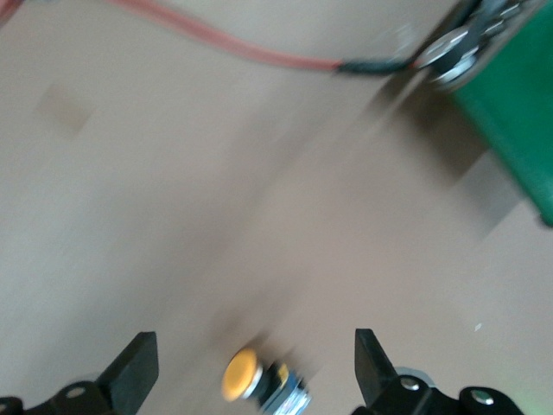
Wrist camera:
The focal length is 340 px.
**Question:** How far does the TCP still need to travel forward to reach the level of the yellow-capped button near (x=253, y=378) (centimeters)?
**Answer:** 11.7

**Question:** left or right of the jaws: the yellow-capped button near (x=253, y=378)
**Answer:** left

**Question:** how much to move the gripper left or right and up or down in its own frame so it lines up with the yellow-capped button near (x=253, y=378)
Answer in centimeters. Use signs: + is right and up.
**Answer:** [-1.2, -9.3]

